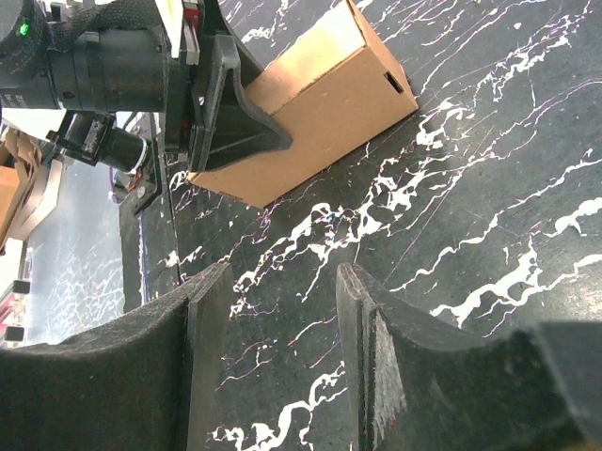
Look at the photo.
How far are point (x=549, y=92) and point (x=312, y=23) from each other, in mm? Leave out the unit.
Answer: 284
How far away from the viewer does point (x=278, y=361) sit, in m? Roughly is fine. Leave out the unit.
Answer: 0.32
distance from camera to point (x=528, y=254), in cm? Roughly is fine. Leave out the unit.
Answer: 23
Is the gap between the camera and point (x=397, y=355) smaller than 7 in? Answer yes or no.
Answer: Yes.
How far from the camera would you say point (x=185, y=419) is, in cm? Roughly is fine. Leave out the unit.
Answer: 9
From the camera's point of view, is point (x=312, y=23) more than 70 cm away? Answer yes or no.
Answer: No.
